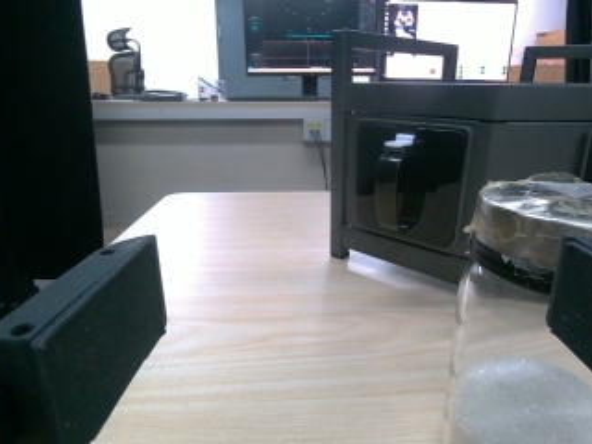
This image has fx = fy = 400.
the jar at 504,335 depth from viewpoint: 0.116 m
pixel 28,374 depth from viewpoint: 0.056 m
pixel 524,23 depth from viewpoint: 2.351 m
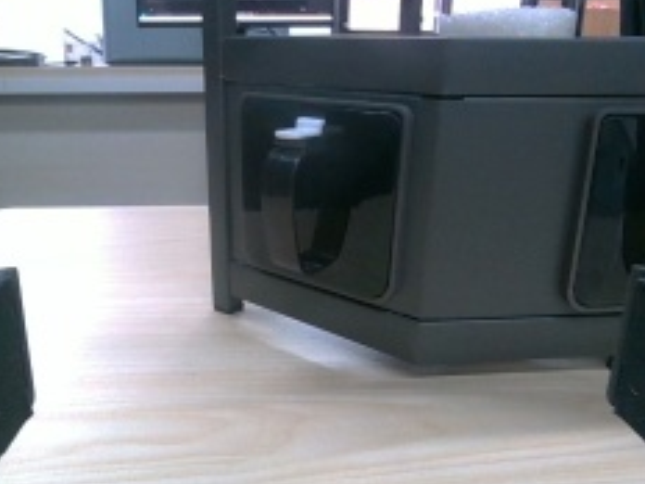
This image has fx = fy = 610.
pixel 357,134 depth from viewpoint: 0.262 m
the angular tray at 504,193 depth from viewpoint: 0.259 m
pixel 54,15 depth from viewpoint: 2.576 m
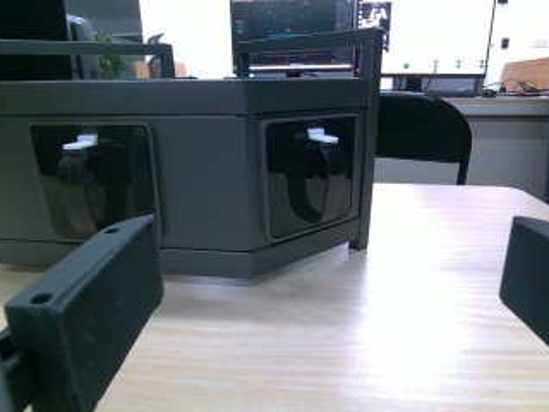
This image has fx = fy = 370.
the dark grey angular metal tray at 191,172 depth from viewpoint: 0.264 m
pixel 462,103 depth from viewpoint: 1.505 m
pixel 33,208 depth from viewpoint: 0.293 m
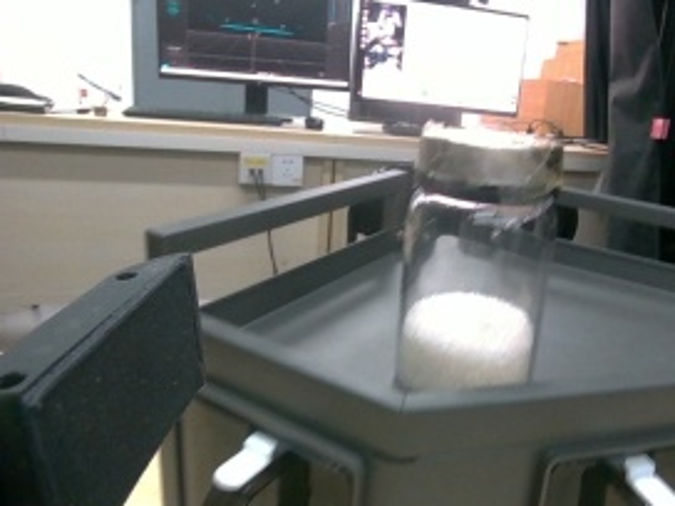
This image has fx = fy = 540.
the jar at 477,266 depth from viewpoint: 0.220 m
pixel 130,259 depth from viewpoint: 1.556 m
pixel 569,224 depth from viewpoint: 1.065 m
